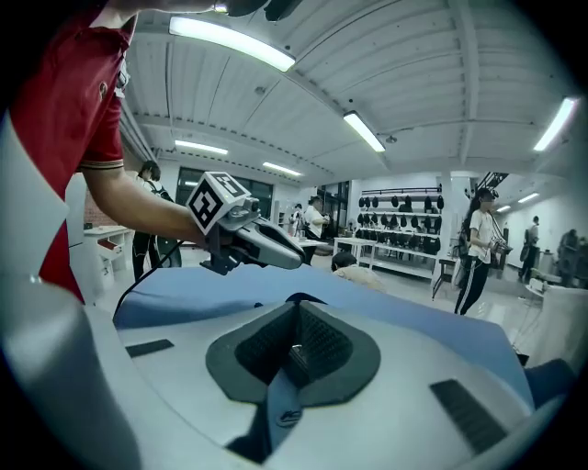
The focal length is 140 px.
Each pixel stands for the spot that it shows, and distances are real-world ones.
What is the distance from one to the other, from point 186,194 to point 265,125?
3.257 meters

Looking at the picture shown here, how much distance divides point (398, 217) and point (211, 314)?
367.4cm

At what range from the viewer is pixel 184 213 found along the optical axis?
0.186 meters

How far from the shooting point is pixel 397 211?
2.815 m

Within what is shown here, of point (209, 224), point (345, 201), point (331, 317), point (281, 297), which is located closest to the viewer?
point (331, 317)

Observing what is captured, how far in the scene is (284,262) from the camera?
0.607 feet

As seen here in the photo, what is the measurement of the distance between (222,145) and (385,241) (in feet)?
15.699

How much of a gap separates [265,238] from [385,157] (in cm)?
418.8

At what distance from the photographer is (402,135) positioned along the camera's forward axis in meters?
1.986

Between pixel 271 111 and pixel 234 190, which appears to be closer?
pixel 234 190

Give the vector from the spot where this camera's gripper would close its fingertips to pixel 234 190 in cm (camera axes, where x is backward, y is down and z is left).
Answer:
(-8.9, -11.9, 8.7)

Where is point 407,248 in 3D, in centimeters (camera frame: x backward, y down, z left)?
(-264.9, 32.3, -251.6)

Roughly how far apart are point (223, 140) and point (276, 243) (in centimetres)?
384.8

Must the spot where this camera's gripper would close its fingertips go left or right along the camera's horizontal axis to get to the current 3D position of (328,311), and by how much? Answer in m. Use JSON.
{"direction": "right", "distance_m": 0.029}

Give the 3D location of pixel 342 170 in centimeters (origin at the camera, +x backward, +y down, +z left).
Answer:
(-414.6, -207.3, -148.1)

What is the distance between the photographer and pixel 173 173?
10.503ft

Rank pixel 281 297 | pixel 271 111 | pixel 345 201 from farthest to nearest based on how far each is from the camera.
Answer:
pixel 345 201 > pixel 271 111 > pixel 281 297

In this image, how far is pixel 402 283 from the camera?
2.325m

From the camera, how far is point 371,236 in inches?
129.86

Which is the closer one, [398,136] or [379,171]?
[398,136]

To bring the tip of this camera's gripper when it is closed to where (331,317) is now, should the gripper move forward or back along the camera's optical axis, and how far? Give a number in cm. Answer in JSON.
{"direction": "back", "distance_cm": 2.6}

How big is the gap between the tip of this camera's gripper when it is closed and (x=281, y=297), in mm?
261

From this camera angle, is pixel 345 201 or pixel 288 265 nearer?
pixel 288 265

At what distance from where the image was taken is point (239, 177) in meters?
4.329

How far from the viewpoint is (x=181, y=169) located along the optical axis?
3.379 meters

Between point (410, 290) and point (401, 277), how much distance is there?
0.637m

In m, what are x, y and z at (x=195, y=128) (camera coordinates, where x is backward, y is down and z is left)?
(-2.129, -2.270, 2.163)
